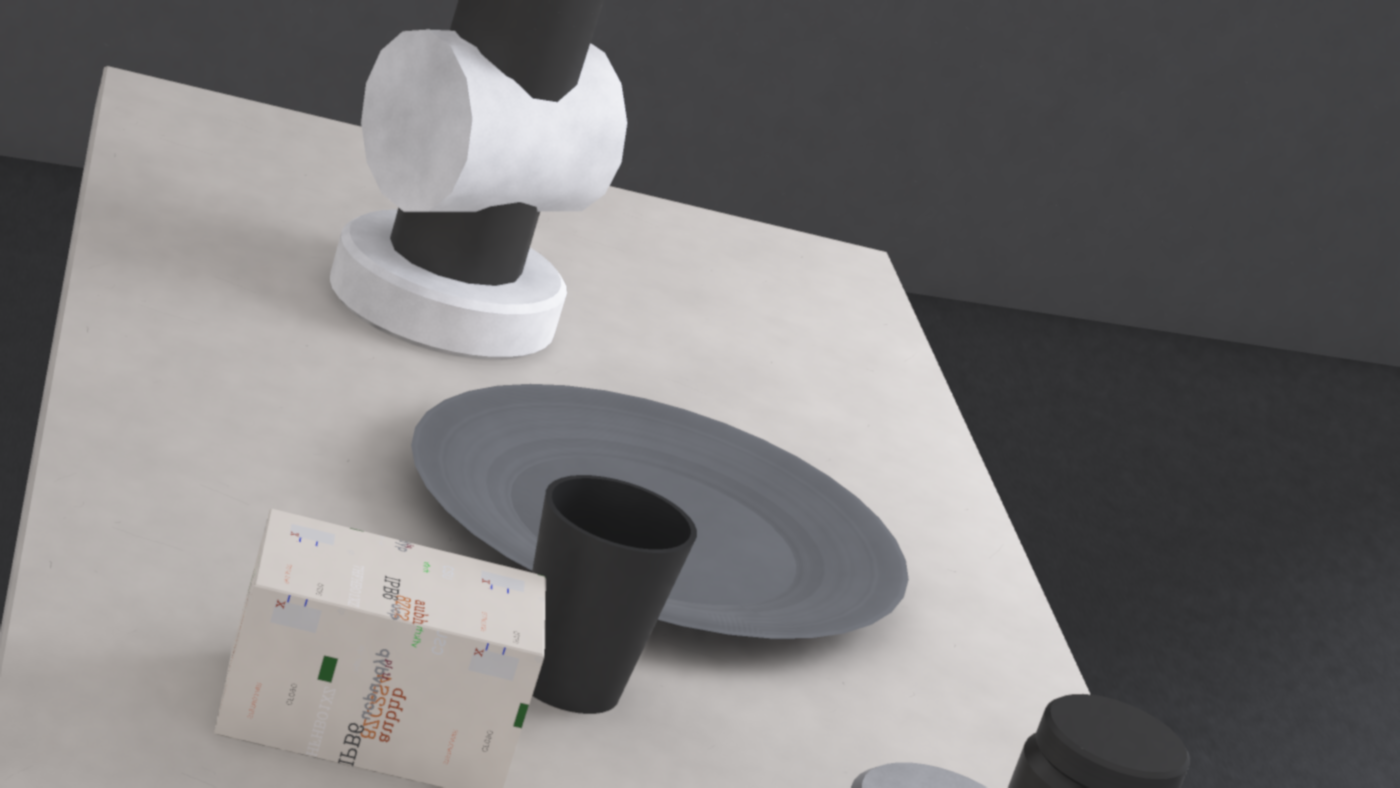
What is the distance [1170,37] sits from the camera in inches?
176.99

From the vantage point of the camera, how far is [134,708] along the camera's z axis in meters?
1.296

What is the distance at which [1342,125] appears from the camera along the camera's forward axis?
4667 millimetres

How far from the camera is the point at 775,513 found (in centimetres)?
165.6

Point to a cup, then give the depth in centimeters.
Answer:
[603, 584], 137.0 centimeters

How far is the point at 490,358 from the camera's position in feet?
5.738

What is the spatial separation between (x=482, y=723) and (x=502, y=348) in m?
0.478

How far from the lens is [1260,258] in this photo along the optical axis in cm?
473.1

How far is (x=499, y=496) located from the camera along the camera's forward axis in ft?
5.166

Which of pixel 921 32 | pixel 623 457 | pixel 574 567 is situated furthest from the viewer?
pixel 921 32

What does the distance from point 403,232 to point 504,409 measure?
6.16 inches

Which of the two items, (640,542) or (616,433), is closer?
(640,542)

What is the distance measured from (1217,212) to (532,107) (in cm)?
308.6

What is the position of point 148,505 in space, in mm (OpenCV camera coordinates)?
(-262, 53, 1467)

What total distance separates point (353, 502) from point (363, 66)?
8.628 ft

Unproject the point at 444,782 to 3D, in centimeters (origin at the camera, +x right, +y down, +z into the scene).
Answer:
(-10.8, 16.5, 130.9)

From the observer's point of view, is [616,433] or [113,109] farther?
[113,109]

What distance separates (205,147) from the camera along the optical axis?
1.927 meters
